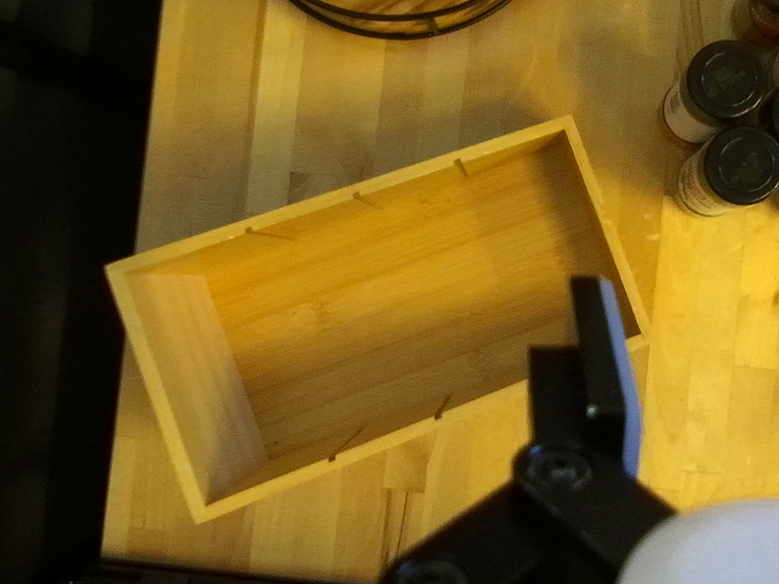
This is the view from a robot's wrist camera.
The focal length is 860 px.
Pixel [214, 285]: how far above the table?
1.9 centimetres
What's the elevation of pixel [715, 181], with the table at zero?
11.6 centimetres
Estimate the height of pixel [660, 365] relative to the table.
0.0 centimetres
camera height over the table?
57.9 centimetres
